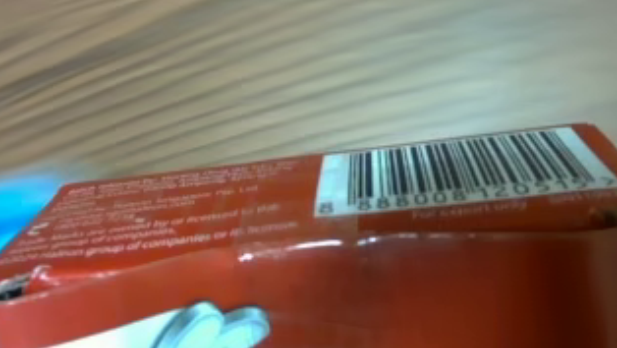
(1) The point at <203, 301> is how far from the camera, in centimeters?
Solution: 5.5
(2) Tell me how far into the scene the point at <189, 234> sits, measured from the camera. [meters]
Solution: 0.058
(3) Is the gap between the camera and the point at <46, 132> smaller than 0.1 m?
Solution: no
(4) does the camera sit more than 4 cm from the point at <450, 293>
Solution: yes
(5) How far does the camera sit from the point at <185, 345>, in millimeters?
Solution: 56
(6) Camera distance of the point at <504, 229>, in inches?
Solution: 2.0
